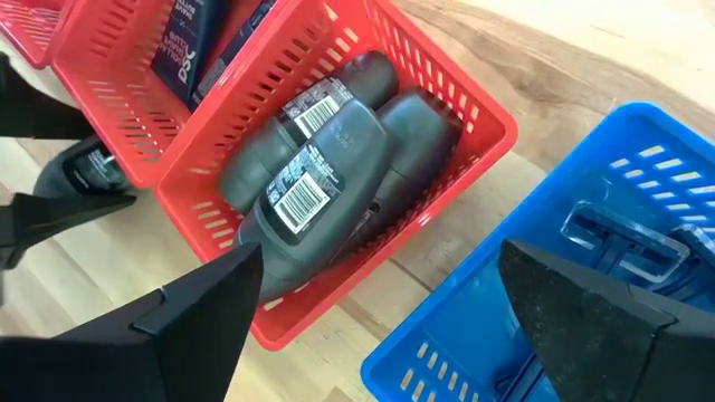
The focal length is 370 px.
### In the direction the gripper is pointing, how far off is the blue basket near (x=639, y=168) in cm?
4.7 centimeters

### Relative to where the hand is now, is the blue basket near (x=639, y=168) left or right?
right

